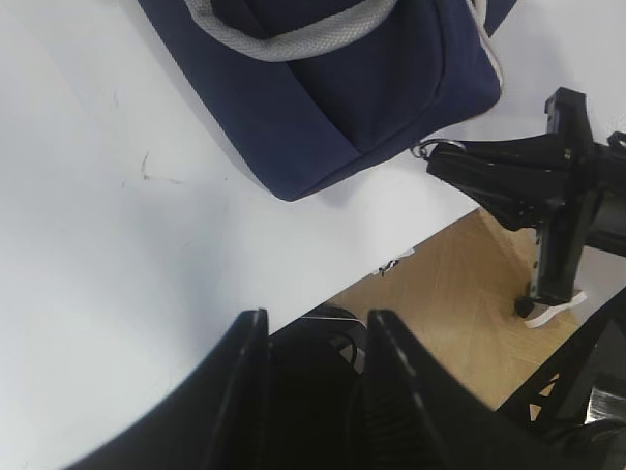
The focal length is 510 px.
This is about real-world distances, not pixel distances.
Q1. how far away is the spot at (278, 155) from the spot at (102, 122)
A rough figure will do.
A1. 12 centimeters

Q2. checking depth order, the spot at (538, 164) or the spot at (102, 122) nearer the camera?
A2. The spot at (538, 164)

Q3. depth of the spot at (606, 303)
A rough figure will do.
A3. 58 centimeters

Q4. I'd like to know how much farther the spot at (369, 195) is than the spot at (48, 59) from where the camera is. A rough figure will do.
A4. 10 centimeters

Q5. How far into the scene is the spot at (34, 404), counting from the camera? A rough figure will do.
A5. 34 centimeters

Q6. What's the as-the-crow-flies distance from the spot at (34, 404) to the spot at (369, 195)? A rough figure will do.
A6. 29 centimeters

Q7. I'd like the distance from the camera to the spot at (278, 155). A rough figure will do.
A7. 34 centimeters

